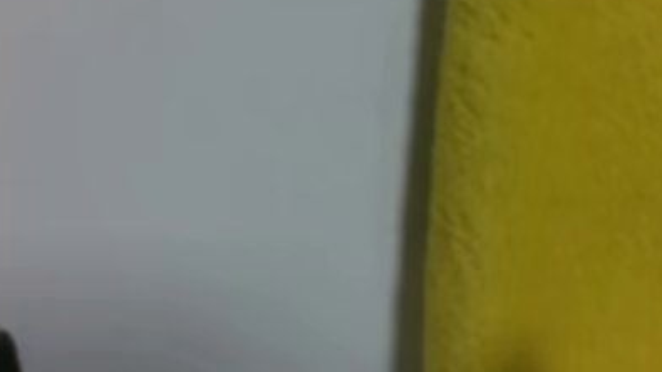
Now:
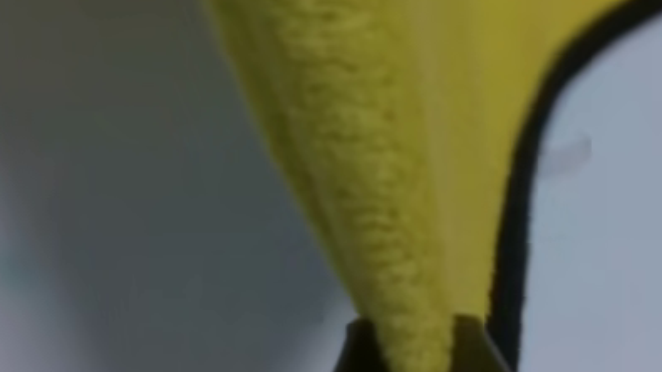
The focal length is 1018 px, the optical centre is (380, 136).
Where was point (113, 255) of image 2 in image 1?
out of view
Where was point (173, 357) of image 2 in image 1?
out of view
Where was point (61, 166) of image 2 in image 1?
out of view
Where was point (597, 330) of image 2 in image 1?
out of view
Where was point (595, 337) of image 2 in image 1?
out of view
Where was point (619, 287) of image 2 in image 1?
out of view
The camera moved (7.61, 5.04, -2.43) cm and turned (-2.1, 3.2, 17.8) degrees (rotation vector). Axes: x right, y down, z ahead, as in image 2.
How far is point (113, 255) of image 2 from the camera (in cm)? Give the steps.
Match in image 1: out of view, so can't triangulate
Estimated depth ~ 22.5 cm
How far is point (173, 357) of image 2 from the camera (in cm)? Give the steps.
Match in image 1: out of view, so can't triangulate
Estimated depth ~ 23.6 cm
